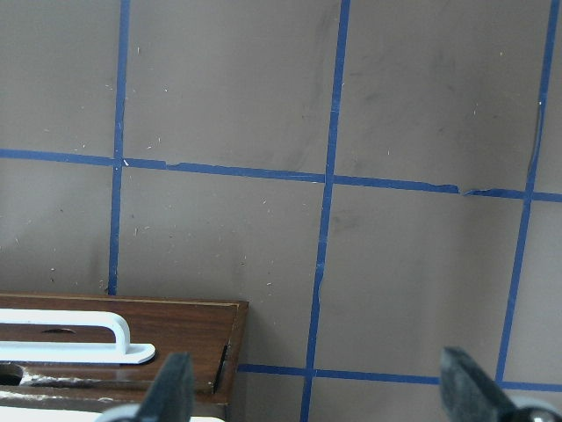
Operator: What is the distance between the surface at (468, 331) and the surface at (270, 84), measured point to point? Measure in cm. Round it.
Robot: Just about 38 cm.
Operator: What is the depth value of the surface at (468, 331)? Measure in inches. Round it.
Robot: Its depth is about 20 in.
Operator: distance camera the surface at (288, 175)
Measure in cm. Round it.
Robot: 47 cm, roughly.
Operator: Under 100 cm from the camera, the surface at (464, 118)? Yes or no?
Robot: Yes.
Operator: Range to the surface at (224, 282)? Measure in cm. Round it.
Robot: Around 49 cm.
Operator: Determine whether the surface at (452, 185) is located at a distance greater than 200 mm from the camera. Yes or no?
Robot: Yes.
